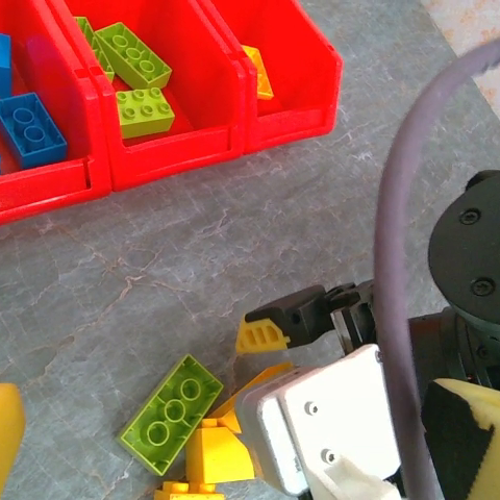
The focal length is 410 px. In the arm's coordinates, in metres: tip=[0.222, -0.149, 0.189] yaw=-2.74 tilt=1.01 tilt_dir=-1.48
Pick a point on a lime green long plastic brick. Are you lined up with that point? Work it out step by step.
Lime green long plastic brick: at (158, 432)
Where the gripper would land if lowered straight down: (90, 441)
Gap right in the image ≈ 0.036 m
Gap up in the image ≈ 0.005 m
Image right, in the arm's axes = (cos(yaw), sin(yaw)) = (cos(-2.74), sin(-2.74)) = (-0.920, -0.391)
Image up, in the arm's axes = (-sin(yaw), cos(yaw)) = (0.391, -0.920)
Move = gap right × image right + gap up × image up = 0.036 × (-0.920, -0.391) + 0.005 × (0.391, -0.920) = (-0.031, -0.019) m
Goal = tip + move = (0.222, -0.149) + (-0.031, -0.019) = (0.191, -0.168) m
Distance to move = √((-0.031)² + (-0.019)²) = 0.036 m
Lined up (within 0.02 m)? 0.036 ≥ 0.02, so no
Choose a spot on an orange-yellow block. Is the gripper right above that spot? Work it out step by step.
Orange-yellow block: at (267, 96)
Where the gripper would land if lowered straight down: (90, 441)
Gap right in the image ≈ 0.121 m
Gap up in the image ≈ 0.306 m
Image right, in the arm's axes = (cos(yaw), sin(yaw)) = (cos(-2.74), sin(-2.74)) = (-0.920, -0.391)
Image up, in the arm's axes = (-sin(yaw), cos(yaw)) = (0.391, -0.920)
Move = gap right × image right + gap up × image up = 0.121 × (-0.920, -0.391) + 0.306 × (0.391, -0.920) = (0.008, -0.329) m
Goal = tip + move = (0.222, -0.149) + (0.008, -0.329) = (0.230, -0.478) m
Distance to move = √(0.008² + (-0.329)²) = 0.329 m
Lined up (within 0.02 m)? 0.329 ≥ 0.02, so no
